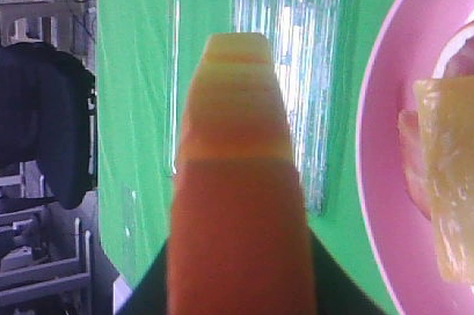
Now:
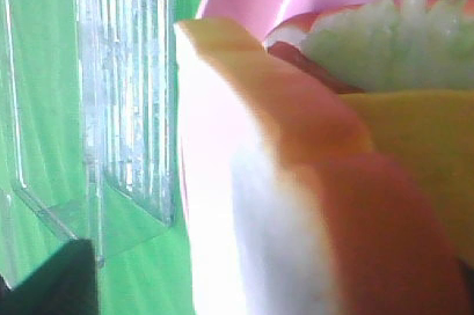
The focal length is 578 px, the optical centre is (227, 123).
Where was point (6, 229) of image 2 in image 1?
[127, 224]
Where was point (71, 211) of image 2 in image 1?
hidden
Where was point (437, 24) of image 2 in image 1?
out of view
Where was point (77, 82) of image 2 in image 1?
hidden
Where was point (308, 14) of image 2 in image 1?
out of view
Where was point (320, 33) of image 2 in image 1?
out of view
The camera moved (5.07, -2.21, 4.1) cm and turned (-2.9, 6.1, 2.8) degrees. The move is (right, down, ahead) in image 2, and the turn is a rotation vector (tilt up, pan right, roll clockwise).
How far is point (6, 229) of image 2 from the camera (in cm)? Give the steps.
In image 1: (127, 224)
Lens distortion: small
Without the rotation = (127, 224) rotated by (2.9, -6.1, -2.8) degrees = (68, 202)
Shift in x = 68 − 6 = 62 px
Pixels from centre = 68 − 227 = -159 px
Depth = (focal length × move right − pixels from centre × move ahead) / shift = (578 × 5.07 − (-159) × 4.1) / 62 = (2930.46 − (-651.9)) / 62 = 3582.36 / 62 = 57.8 cm
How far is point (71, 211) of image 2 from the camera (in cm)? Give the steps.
In image 1: hidden, so can't triangulate
Depth ≈ 34.4 cm
